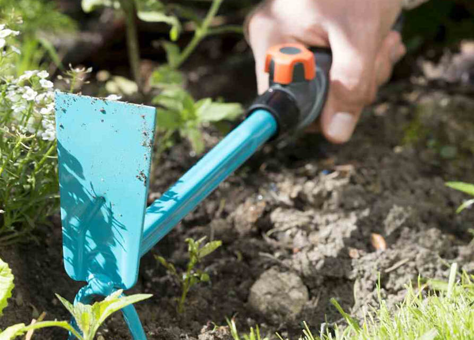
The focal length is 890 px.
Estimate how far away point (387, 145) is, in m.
0.726
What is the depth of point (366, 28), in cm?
61.0
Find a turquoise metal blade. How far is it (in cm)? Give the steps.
Pixel: (103, 185)
Opposite edges: (102, 100), (105, 279)
Span in pixels = sqrt((105 - 102)^2 + (279 - 100)^2) = 179 px
Physical span: about 9.7 cm
Depth = focal length * physical span / span in pixels = 890 * 9.7 / 179 = 48.2 cm
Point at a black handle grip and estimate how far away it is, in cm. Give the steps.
Pixel: (298, 85)
Opposite edges: (273, 114), (401, 13)
Span in pixels = sqrt((401 - 273)^2 + (114 - 13)^2) = 163 px
Physical span: about 11.0 cm
Depth = focal length * physical span / span in pixels = 890 * 11.0 / 163 = 60.1 cm
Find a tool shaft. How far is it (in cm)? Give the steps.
Pixel: (206, 177)
Opposite edges: (140, 246), (270, 114)
Span in pixels = sqrt((270 - 140)^2 + (246 - 114)^2) = 185 px
Physical span: about 11.0 cm
Depth = focal length * physical span / span in pixels = 890 * 11.0 / 185 = 52.9 cm
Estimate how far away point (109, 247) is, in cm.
48.8
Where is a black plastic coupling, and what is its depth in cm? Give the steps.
Pixel: (278, 108)
Opposite edges: (261, 94), (298, 123)
Span in pixels = sqrt((298 - 261)^2 + (123 - 94)^2) = 47 px
Physical span: about 3.1 cm
Depth = focal length * physical span / span in pixels = 890 * 3.1 / 47 = 58.7 cm
